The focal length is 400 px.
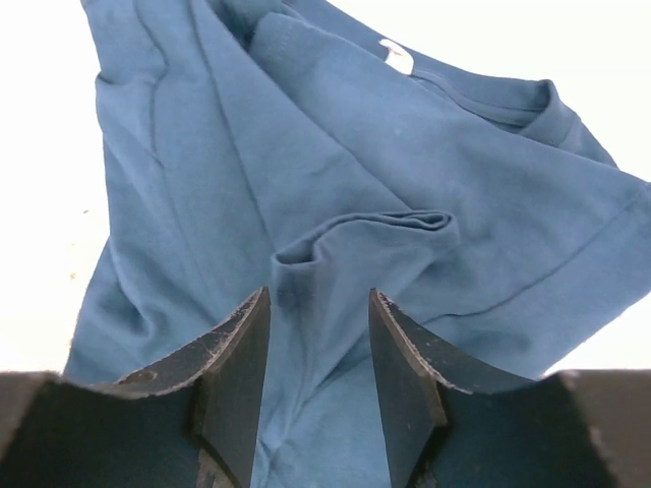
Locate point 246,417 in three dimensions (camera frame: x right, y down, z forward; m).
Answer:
(-0.020, 0.045, 0.103)

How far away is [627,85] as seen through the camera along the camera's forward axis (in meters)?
0.228

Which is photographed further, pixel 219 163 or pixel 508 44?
pixel 508 44

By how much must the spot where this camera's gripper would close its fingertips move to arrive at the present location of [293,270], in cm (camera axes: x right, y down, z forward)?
(-1.1, -1.0, 1.6)

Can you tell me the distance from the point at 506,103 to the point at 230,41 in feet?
0.483

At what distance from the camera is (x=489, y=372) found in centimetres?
7.5

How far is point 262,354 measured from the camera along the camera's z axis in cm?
12.9

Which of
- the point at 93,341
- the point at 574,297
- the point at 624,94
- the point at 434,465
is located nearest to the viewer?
the point at 434,465

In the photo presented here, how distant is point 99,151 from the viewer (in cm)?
22.0

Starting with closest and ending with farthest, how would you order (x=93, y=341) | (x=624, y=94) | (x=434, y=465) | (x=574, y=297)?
(x=434, y=465) → (x=574, y=297) → (x=93, y=341) → (x=624, y=94)

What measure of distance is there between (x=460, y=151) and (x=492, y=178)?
0.021 m

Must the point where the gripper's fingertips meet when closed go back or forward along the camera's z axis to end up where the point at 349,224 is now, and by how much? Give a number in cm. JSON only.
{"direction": "forward", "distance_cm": 2.5}

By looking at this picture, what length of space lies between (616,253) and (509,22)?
0.144 metres

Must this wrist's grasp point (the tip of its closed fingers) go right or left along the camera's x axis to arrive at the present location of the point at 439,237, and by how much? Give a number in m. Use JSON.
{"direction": "right", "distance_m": 0.055}

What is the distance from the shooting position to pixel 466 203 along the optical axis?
0.195 m

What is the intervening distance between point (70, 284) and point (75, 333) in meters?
0.028

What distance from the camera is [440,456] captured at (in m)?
0.062

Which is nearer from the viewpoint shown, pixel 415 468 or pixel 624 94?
pixel 415 468

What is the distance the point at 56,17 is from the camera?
0.736 ft

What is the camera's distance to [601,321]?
0.604ft

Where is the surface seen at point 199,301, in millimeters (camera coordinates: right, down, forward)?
(-60, 28, 193)

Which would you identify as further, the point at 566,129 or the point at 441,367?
the point at 566,129

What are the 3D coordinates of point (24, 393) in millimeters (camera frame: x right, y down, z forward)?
(-25, 13, 33)

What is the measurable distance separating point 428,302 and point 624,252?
0.305 ft

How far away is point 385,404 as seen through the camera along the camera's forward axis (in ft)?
0.365

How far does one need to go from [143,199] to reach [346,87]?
0.376 feet

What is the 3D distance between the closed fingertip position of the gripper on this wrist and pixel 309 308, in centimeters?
2.7
